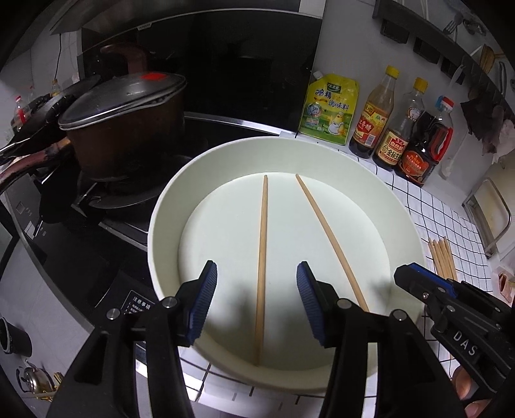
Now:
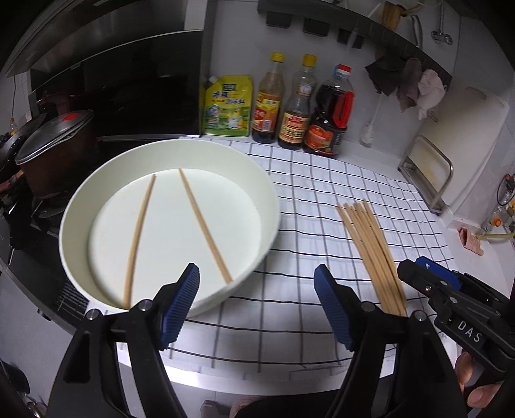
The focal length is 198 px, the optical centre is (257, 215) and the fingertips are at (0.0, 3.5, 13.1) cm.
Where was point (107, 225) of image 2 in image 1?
[207, 228]
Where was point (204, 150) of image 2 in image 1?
[333, 160]
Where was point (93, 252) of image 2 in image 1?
[186, 260]
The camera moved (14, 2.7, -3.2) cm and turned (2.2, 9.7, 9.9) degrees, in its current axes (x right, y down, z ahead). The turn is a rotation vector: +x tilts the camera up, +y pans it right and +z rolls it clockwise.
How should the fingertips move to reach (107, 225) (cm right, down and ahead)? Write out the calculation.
Match in image 1: (207, 228)
Lens distortion: too large to triangulate
Depth ≈ 23.2 cm
Right of the camera ≈ -22.4 cm
Down from the camera ≈ 1.5 cm
From the fingertips = (right, down, depth) - fingertips = (-22.4, 1.5, 23.2) - (0.0, 3.5, 13.1) = (-22.4, -2.0, 10.1) cm
Between the fingers? no
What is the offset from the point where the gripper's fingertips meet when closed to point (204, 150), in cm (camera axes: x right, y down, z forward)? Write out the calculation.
Match in image 1: (333, 160)
Lens distortion: too large to triangulate
Depth ≈ 31.8 cm
Right of the camera ≈ -9.1 cm
Down from the camera ≈ -11.3 cm
From the fingertips = (right, down, depth) - fingertips = (-9.1, -11.3, 31.8) - (0.0, 3.5, 13.1) = (-9.1, -14.8, 18.7) cm
Between the fingers? no
